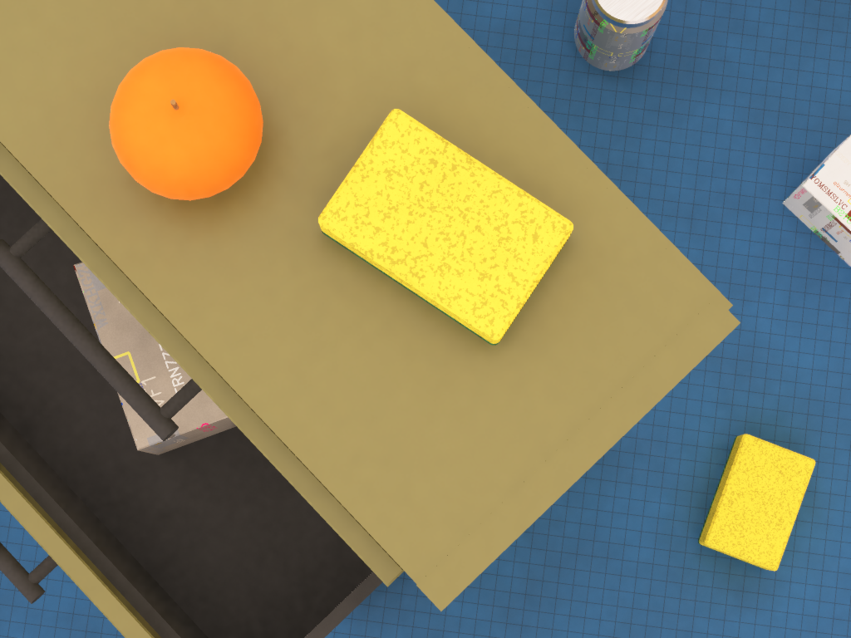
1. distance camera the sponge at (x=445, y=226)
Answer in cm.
Around 81 cm.
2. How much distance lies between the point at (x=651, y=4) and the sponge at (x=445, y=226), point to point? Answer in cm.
Close to 61 cm.
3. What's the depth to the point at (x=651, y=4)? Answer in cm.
I'd say 135 cm.
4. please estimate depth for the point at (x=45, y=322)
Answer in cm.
I'd estimate 108 cm.
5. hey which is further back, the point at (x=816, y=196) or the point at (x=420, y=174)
The point at (x=816, y=196), it's more distant.
